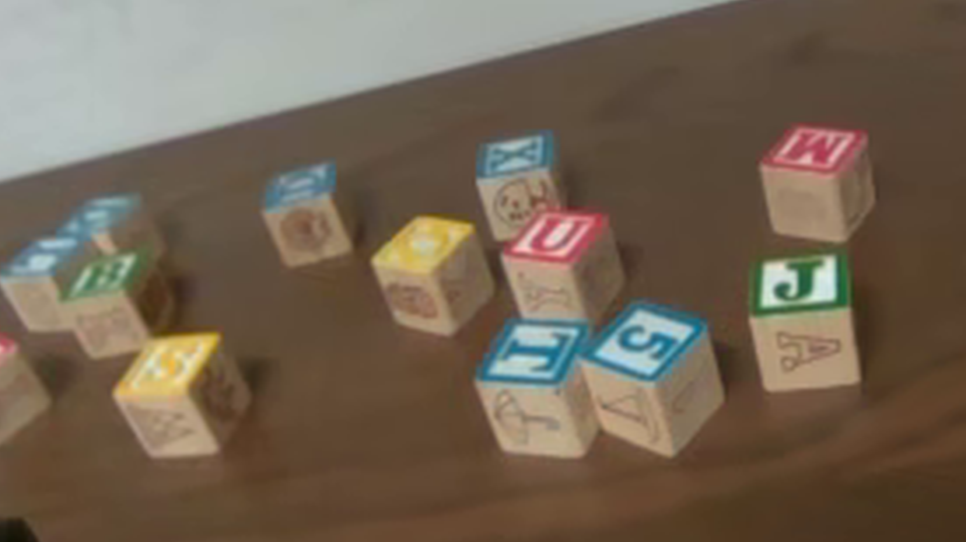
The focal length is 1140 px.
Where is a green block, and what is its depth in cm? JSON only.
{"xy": [799, 284], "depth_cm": 34.9}
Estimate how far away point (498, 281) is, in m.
0.441
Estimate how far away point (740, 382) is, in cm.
36.3
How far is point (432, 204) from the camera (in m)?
0.509
